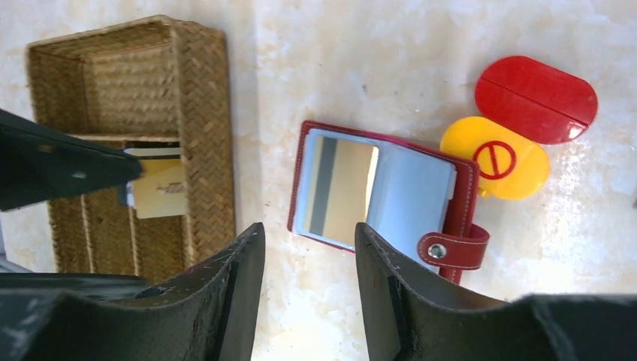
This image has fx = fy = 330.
Input: Verify: pixel 493,289 has smaller depth from the camera than pixel 120,169. (yes/no)
Output: no
Input: How far back from the lens is pixel 330,110?
Output: The depth is 10.8 in.
Input: Which is the more distant of pixel 269,111 and pixel 494,288?
Output: Pixel 269,111 is farther.
Input: Report the point-to-point distance between pixel 493,289 and pixel 167,138.
Output: 11.5 in or so.
Input: How far away does pixel 66,21 sit from the point where this was shot?
Output: Somewhere near 16.8 in.
Input: I want to know how far pixel 167,138 is from the camera.
Output: 11.2 in, roughly.
